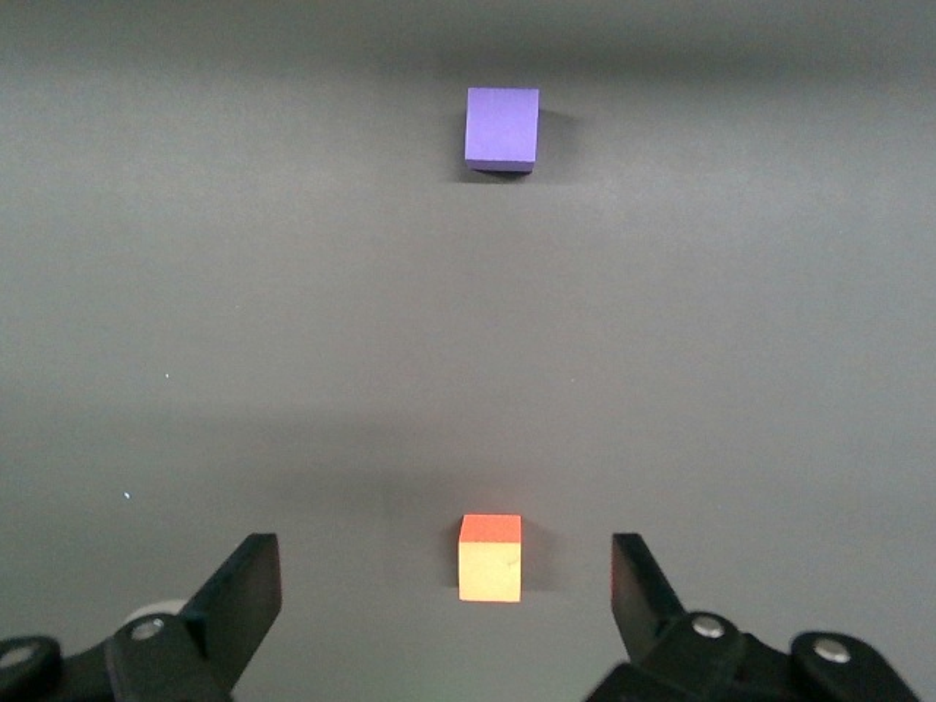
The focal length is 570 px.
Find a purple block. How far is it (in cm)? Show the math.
Pixel: (502, 113)
Edge pixels: (467, 128), (536, 130)
Span in the image = √((536 - 467)² + (130 - 128)²) = 69 px
Actual span ≈ 5.9 cm
Distance = focal length · actual span / span in the image = 570 · 5.9 / 69 = 48.7 cm
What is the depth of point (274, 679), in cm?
65.7
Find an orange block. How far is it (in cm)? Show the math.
Pixel: (489, 540)
Edge pixels: (490, 515), (490, 600)
Span in the image = 600 - 515 = 85 px
Actual span ≈ 8.2 cm
Distance = focal length · actual span / span in the image = 570 · 8.2 / 85 = 55.0 cm
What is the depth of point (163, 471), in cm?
62.3
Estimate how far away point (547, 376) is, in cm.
57.5
